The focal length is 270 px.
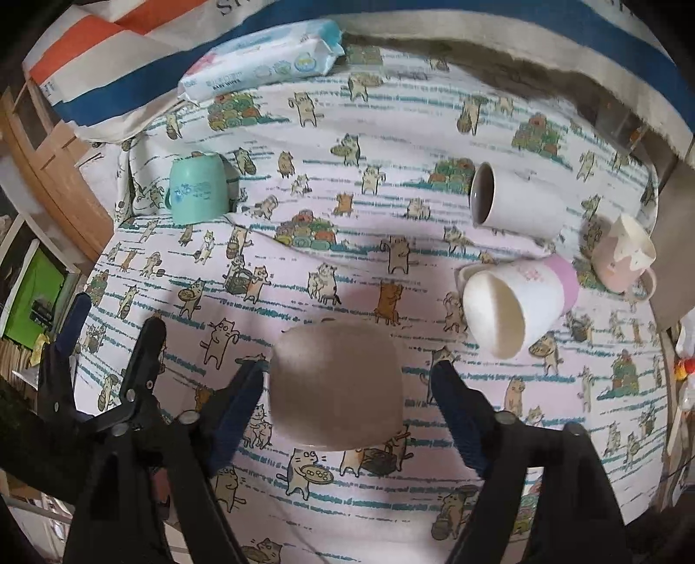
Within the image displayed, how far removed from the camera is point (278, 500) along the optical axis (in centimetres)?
16.9

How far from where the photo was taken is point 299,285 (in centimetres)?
27.1

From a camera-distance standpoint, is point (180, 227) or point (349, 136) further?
point (180, 227)

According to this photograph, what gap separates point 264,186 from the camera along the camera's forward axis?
1.172 ft

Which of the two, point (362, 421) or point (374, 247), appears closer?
point (362, 421)

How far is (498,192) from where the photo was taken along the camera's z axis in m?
0.238

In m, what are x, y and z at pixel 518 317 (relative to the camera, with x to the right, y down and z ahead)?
(0.125, 0.018, 0.167)

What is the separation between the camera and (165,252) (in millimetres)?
315

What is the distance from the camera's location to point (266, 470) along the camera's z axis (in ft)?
0.599

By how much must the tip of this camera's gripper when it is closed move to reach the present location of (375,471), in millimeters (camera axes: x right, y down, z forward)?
(21, 108, 51)

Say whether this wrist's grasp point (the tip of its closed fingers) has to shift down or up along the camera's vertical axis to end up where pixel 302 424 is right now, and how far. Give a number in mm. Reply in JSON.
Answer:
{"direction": "down", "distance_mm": 28}

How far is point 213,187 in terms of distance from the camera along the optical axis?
0.310 meters

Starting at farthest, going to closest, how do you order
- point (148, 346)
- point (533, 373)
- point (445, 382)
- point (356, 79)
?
point (356, 79)
point (533, 373)
point (148, 346)
point (445, 382)

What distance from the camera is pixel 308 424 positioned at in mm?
117

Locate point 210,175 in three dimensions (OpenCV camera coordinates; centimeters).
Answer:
(-18.5, -15.9, 30.1)

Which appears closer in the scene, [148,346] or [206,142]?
[148,346]

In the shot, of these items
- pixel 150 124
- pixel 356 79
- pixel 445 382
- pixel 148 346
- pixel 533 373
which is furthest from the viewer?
pixel 150 124

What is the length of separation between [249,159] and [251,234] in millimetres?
139

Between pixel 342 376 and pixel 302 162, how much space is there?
1.056ft

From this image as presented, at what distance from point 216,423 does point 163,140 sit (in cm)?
42.2

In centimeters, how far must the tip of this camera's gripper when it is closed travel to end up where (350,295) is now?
13.5

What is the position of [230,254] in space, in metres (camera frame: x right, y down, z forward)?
(-0.139, -0.046, 0.294)

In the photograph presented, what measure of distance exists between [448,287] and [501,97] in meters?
0.243

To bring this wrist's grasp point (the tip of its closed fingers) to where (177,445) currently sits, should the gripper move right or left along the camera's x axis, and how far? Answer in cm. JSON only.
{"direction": "left", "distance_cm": 5.4}

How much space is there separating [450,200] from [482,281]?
16.3cm

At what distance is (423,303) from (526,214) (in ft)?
0.542

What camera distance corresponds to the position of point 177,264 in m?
0.302
